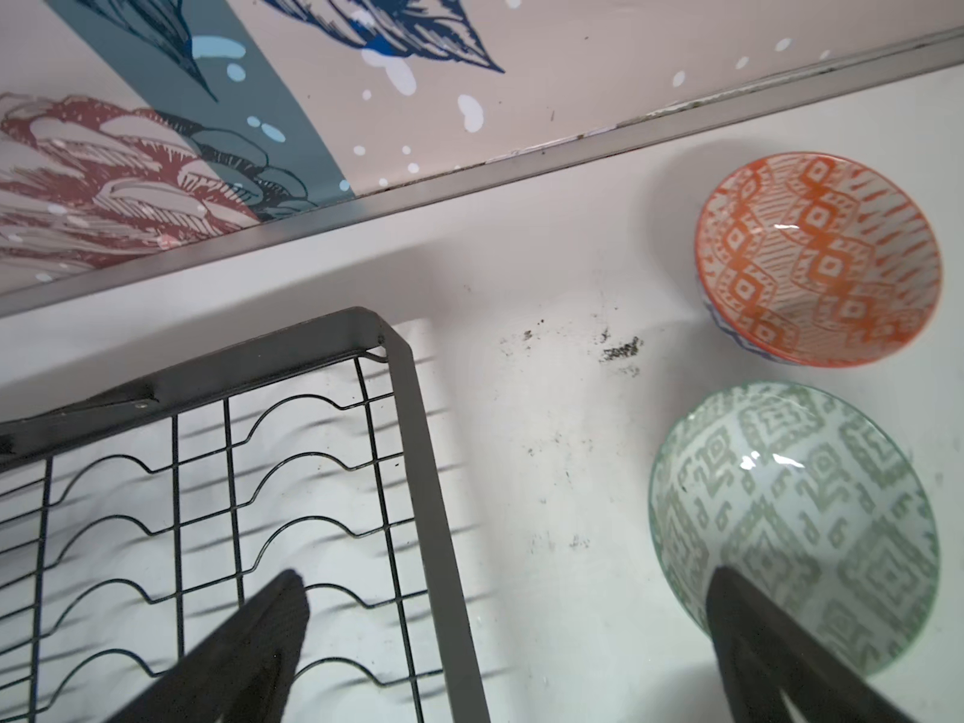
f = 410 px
horizontal and vertical TCP correction for the orange bowl @ [817, 254]: Right 194mm, up 28mm
range to the dish rack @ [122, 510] from gripper tips: 288mm
the grey-green patterned bowl @ [789, 495] lateral displacement from the fingertips: Right 156mm
